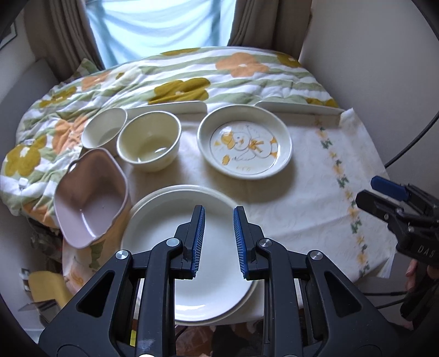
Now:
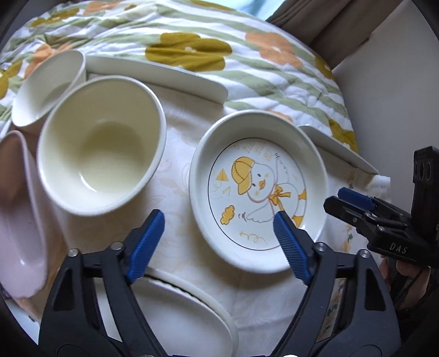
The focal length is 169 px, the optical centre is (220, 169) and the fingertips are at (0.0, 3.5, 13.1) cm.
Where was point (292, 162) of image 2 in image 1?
[259, 126]
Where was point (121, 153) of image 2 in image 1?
[161, 148]
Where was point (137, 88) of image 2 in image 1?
[164, 114]
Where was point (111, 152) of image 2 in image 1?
[153, 150]
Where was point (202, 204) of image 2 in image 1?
[209, 156]
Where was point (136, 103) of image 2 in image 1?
[164, 122]
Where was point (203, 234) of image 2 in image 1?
[217, 169]
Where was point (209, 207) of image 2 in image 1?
[214, 159]
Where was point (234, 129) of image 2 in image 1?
[214, 120]
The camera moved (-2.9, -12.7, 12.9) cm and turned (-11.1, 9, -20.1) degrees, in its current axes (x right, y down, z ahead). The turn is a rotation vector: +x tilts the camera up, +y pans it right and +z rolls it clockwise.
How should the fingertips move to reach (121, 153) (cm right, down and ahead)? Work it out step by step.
Match in image 1: (161, 148)
Lens distortion: significant, but it mostly cancels in the depth
Without the rotation = (161, 148) rotated by (11.1, -9, 20.1) degrees = (144, 84)
Disparity in y = 84 - 153 = -69 px
Pixels from centre = 84 - 169 = -85 px
Depth = (focal length · move down - pixels from centre · move ahead) / disparity = (169 · (-12.7) - (-85) · 12.9) / (-69) = (-2146.3 - (-1096.5)) / (-69) = -1049.8 / (-69) = 15.2 cm
Right of the camera ≈ -10.1 cm
Down from the camera ≈ -1.7 cm
Offset = (right, down, depth) - fingertips = (-10.1, -1.7, 15.2) - (0.0, 3.5, 13.1) = (-10.1, -5.2, 2.1) cm
If I closed now, would that point be between the fingertips? no
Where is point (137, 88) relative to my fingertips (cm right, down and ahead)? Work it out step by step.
Match in image 1: (164, 114)
Lens distortion: significant, but it mostly cancels in the depth
Without the rotation = (164, 114) rotated by (11.1, -9, 20.1) degrees = (159, 46)
Disparity in y = 46 - 88 = -42 px
Pixels from centre = 46 - 169 = -123 px
Depth = (focal length · move down - pixels from centre · move ahead) / disparity = (169 · (-12.7) - (-123) · 12.9) / (-42) = (-2146.3 - (-1586.7)) / (-42) = -559.6 / (-42) = 13.3 cm
Right of the camera ≈ -7.8 cm
Down from the camera ≈ -7.6 cm
Offset = (right, down, depth) - fingertips = (-7.8, -7.6, 13.3) - (0.0, 3.5, 13.1) = (-7.8, -11.1, 0.2) cm
If I closed now, would that point be between the fingertips? no
